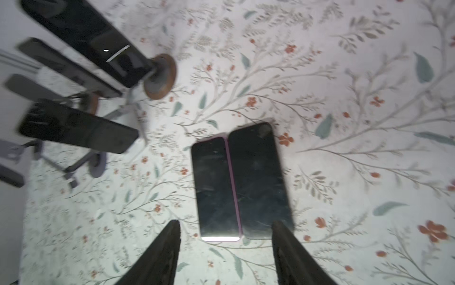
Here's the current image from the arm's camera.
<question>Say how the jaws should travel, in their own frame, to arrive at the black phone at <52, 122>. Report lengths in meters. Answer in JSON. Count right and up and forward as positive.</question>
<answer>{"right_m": -0.248, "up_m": 0.004, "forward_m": 0.156}</answer>
